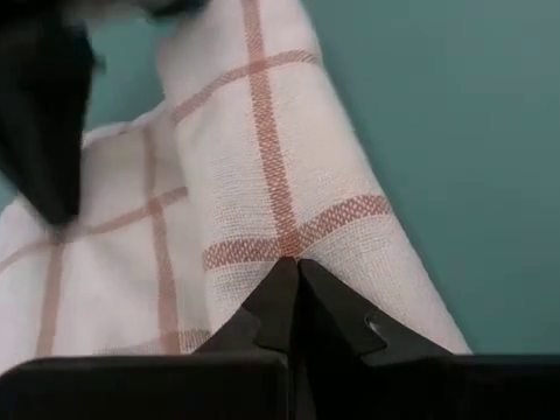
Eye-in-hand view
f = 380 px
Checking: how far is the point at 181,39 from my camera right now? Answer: 15.4 centimeters
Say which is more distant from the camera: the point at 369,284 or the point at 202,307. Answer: the point at 202,307
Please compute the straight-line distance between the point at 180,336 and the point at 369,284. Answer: 6.8 centimeters
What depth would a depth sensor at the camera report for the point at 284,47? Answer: 13.7 centimeters
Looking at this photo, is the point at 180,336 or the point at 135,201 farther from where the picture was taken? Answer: the point at 135,201
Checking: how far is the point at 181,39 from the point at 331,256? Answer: 11.1 centimeters
